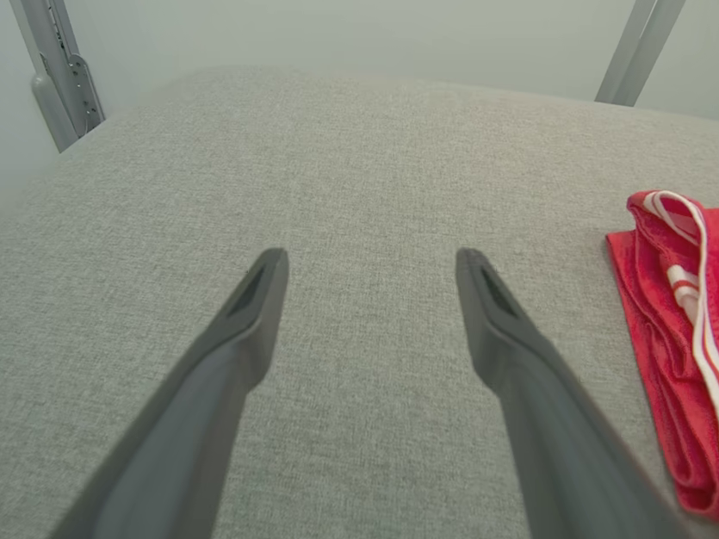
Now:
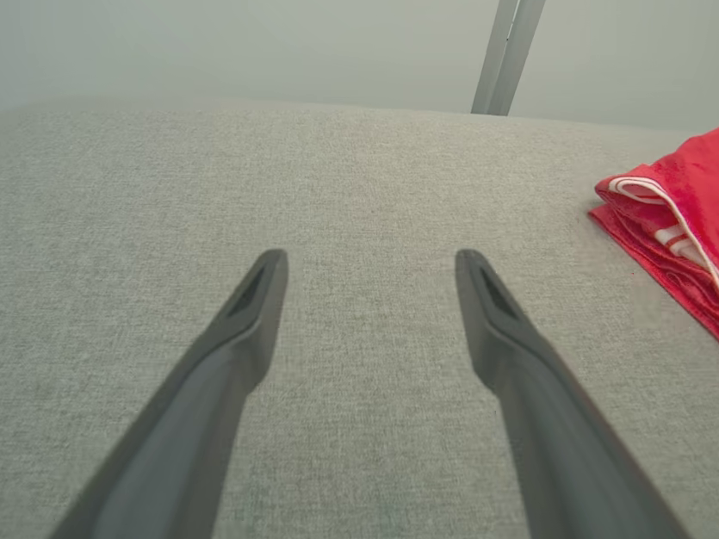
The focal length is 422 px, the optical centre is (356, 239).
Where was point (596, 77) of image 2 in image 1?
out of view
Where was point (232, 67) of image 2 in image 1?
[366, 48]
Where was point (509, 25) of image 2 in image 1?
[648, 19]
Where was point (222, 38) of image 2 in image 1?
[361, 20]
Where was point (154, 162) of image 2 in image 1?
[331, 118]
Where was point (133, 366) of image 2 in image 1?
[343, 262]
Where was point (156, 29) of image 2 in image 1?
[304, 9]
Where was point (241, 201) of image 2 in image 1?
[408, 155]
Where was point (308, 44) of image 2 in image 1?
[440, 29]
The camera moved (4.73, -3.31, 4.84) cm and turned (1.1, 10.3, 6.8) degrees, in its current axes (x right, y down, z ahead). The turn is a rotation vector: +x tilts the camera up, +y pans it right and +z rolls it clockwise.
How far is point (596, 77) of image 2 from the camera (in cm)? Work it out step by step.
Same point in image 1: out of view, so can't triangulate
Depth by eye ≈ 73.6 cm
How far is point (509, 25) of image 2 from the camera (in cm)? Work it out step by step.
Same point in image 1: (648, 19)
Lens distortion: too large to triangulate
Depth by eye ≈ 66.9 cm
